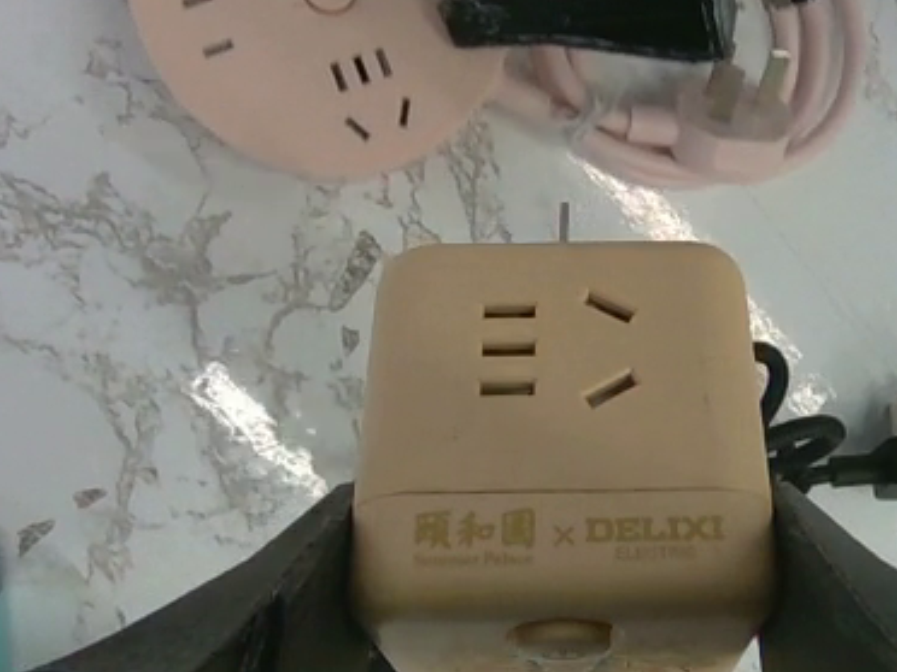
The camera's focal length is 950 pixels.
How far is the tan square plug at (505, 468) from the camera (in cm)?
12.7
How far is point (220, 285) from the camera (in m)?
0.284
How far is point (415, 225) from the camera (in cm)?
29.6
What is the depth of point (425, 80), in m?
0.259
